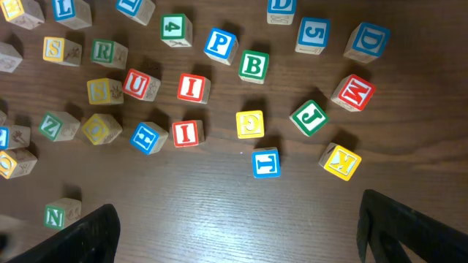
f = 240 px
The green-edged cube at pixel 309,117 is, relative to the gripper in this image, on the right.
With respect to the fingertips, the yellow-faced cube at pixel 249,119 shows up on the right side of the frame.
